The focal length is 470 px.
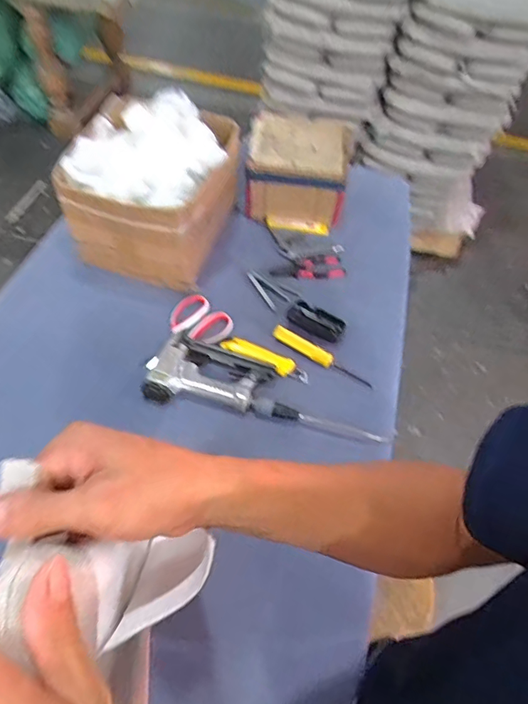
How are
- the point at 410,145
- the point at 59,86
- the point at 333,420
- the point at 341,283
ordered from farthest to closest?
the point at 59,86
the point at 410,145
the point at 341,283
the point at 333,420

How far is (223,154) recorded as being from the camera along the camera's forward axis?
2.707ft

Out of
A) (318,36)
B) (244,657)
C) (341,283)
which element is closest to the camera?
(244,657)

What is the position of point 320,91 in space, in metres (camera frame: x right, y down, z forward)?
(0.200, -0.925, 1.661)

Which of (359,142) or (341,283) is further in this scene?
(359,142)

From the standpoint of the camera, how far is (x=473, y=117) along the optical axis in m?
1.492

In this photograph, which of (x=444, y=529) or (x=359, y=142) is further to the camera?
(x=359, y=142)

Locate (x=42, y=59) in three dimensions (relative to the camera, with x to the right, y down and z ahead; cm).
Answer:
(-107.6, -142.0, 226.5)

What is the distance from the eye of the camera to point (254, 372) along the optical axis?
799mm

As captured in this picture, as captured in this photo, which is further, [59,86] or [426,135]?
[59,86]

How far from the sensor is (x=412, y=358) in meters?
1.703

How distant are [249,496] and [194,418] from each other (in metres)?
0.528

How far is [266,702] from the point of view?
1.823 ft

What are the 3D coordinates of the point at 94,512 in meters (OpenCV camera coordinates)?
(-0.086, 0.081, 0.235)

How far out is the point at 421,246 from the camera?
2.026m

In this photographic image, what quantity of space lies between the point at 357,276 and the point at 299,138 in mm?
312

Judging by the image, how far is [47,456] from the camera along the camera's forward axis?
257 millimetres

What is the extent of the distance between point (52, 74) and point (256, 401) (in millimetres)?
2373

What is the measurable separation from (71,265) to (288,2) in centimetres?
113.6

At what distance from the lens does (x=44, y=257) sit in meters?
1.014

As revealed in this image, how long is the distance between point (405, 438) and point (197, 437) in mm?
989

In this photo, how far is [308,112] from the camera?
1.814 metres

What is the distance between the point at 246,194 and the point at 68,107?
1.934 m
